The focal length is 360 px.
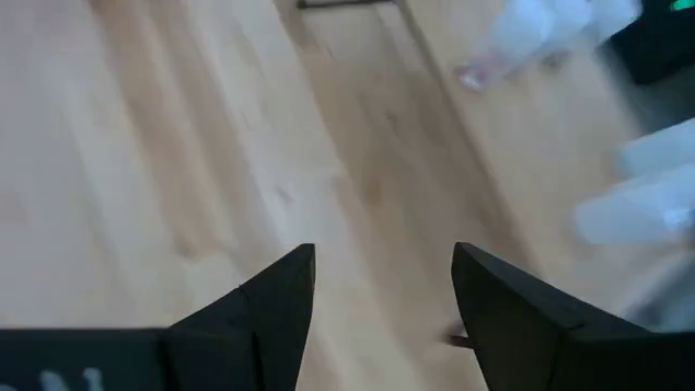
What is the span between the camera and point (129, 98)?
12.59 inches

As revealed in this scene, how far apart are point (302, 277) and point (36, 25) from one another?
0.372m

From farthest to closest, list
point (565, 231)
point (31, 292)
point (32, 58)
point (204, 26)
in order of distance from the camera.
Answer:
1. point (565, 231)
2. point (204, 26)
3. point (32, 58)
4. point (31, 292)

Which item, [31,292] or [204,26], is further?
[204,26]

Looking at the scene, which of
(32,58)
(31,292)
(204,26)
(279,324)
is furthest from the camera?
(204,26)

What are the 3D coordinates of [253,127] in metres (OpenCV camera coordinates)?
(-0.095, -0.069, 0.362)

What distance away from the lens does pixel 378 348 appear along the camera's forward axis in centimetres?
35.5

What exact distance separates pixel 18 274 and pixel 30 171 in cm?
7.8

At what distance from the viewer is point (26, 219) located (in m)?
0.266

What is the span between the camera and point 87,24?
1.054 feet

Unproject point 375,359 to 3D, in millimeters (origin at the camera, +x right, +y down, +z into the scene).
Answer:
(28, 164, 351)

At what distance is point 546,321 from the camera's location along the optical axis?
6.1 centimetres

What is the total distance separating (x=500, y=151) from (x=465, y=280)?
1.193 ft

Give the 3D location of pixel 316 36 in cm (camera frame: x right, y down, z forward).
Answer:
(-3.7, -19.1, 42.9)

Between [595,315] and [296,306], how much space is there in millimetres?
60

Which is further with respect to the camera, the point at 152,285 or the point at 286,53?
the point at 286,53

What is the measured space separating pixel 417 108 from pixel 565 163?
0.201 meters

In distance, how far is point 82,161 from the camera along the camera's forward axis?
0.291 meters

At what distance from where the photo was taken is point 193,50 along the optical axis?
1.173 ft

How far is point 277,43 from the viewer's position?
0.402 m

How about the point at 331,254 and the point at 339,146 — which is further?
the point at 339,146

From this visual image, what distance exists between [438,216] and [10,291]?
1.302 feet

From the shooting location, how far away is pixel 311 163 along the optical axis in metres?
0.379
